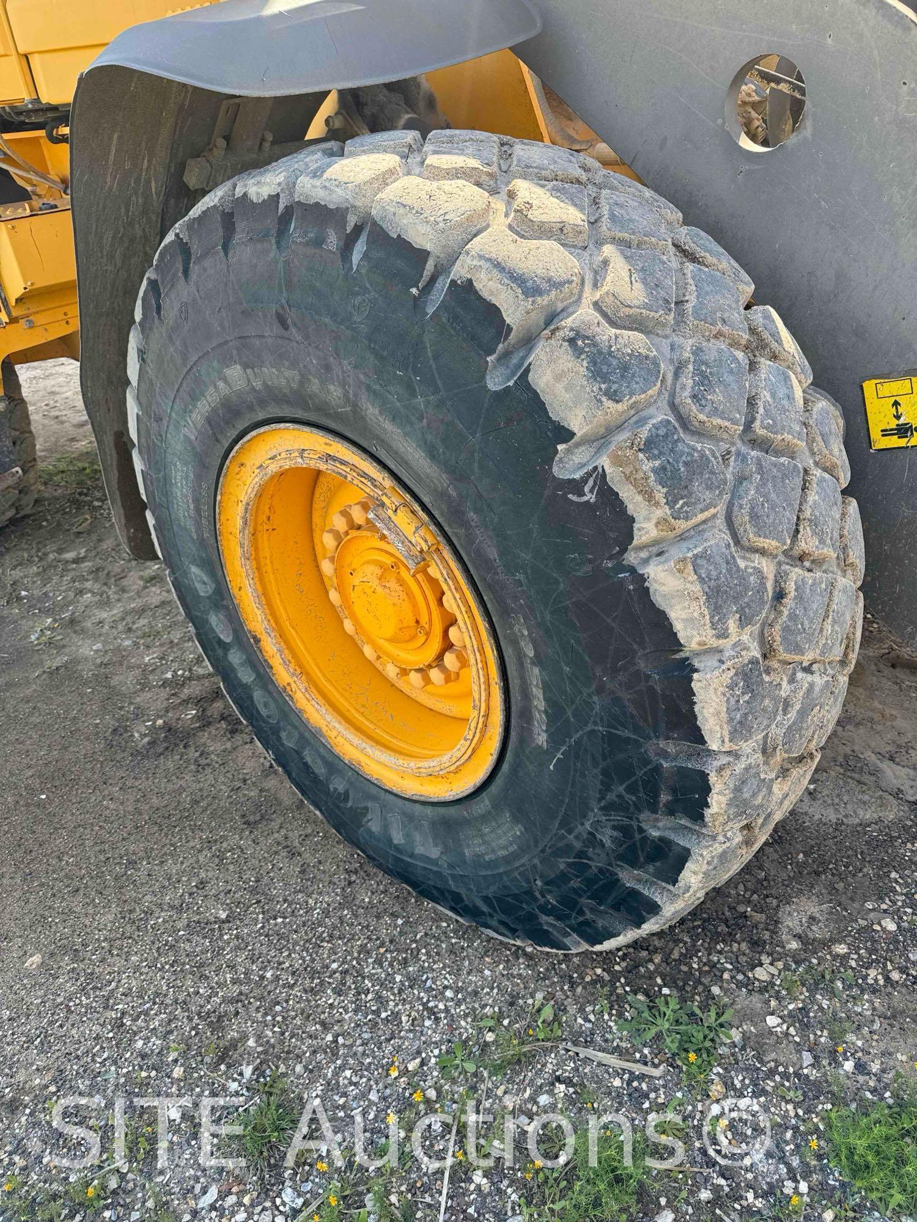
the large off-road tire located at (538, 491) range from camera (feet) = 7
